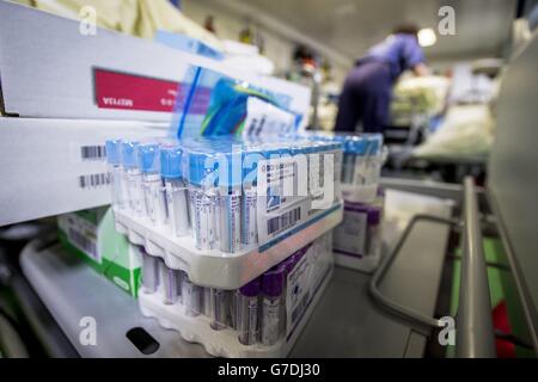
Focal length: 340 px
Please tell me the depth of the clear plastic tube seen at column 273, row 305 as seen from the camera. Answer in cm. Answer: 27.9 cm
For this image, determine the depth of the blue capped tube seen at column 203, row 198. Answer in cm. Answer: 24.2 cm
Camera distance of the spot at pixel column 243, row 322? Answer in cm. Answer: 28.5 cm
